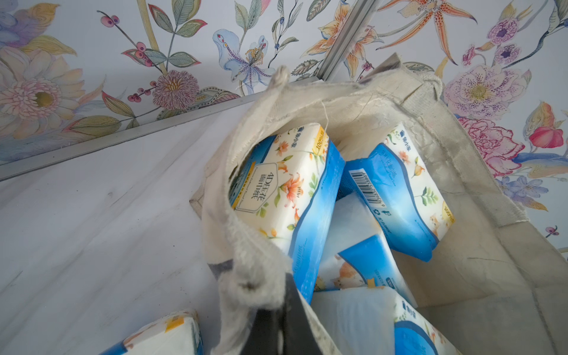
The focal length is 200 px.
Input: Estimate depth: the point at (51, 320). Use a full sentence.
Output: Seen from the camera, the point at (51, 320) lies at a depth of 23.2 centimeters.
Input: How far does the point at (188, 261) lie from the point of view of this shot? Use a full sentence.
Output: The camera sees the point at (188, 261) at a depth of 30.3 centimeters.
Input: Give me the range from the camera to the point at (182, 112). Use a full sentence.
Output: The z-distance from the camera to the point at (182, 112) is 42.9 centimeters.
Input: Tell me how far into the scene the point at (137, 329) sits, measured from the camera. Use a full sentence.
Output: Relative to the camera, the point at (137, 329) sits at a depth of 25.4 centimeters.
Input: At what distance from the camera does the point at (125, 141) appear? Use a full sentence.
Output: The distance between the lens and the point at (125, 141) is 34.8 centimeters.
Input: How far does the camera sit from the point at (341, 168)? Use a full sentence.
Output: From the viewpoint of this photo, the point at (341, 168) is 19.3 centimeters away.
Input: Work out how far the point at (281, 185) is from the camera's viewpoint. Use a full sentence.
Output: The point at (281, 185) is at a depth of 14.9 centimeters.
